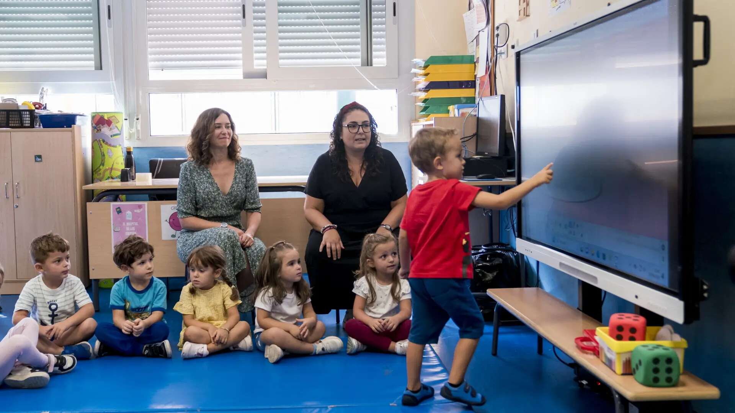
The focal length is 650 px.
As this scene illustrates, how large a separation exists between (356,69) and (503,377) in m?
3.13

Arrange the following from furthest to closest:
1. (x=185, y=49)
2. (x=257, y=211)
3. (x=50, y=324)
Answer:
(x=185, y=49) > (x=257, y=211) > (x=50, y=324)

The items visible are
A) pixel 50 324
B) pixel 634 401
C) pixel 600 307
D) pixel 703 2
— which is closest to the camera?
pixel 634 401

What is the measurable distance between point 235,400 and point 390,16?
11.5 feet

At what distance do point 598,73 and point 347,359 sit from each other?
1557mm

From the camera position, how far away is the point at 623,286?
191cm

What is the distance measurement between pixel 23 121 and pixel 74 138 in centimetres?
38

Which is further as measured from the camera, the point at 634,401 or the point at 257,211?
the point at 257,211

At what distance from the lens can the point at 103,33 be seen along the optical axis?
4996 millimetres

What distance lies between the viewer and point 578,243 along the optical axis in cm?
228

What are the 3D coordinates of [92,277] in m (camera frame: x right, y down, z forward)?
(-1.58, 0.40, 3.75)

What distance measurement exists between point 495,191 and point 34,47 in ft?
12.1

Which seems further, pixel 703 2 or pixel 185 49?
pixel 185 49

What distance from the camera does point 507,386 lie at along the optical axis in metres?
2.45

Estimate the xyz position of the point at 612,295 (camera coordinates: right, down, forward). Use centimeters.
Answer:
(97, 35, 258)

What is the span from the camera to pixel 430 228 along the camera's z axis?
2166 mm

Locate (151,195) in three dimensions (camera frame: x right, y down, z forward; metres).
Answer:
(-1.38, -0.07, 4.17)

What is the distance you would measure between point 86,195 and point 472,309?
122 inches

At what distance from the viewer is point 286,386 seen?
2508 millimetres

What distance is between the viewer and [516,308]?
2412 millimetres

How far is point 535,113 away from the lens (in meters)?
2.66

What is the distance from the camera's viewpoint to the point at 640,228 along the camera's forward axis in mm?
1850

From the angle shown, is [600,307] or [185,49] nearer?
[600,307]
